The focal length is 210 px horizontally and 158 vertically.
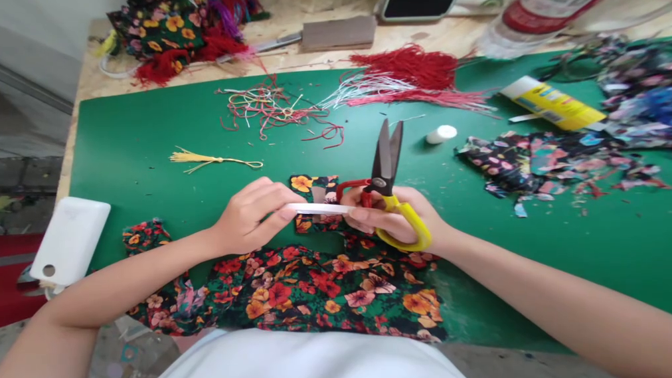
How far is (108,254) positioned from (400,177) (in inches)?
16.04

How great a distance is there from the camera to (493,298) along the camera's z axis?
28.6 cm

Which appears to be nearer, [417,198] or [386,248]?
[417,198]

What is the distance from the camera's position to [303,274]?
24.0cm

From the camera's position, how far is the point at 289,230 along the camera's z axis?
258 millimetres

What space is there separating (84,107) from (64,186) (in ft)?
0.569

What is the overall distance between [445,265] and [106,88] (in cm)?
57.6

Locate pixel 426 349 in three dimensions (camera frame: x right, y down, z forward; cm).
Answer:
(8.6, 21.9, 25.5)

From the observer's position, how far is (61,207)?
16.8 centimetres

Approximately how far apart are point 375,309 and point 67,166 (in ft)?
1.607

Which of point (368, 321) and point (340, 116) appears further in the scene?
point (340, 116)

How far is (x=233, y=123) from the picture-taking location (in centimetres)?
27.5

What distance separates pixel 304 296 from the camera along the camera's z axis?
23.7 cm

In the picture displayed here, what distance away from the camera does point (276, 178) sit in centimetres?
26.9

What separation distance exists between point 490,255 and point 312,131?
0.783 feet

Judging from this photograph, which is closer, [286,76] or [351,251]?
[351,251]

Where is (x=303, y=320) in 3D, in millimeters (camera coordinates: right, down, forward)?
(-34, 196, 231)

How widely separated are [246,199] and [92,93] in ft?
1.246

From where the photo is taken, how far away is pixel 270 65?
31.0cm

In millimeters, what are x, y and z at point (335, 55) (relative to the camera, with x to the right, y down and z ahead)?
(-7, -242, 327)

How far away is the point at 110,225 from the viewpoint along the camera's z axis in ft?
0.675
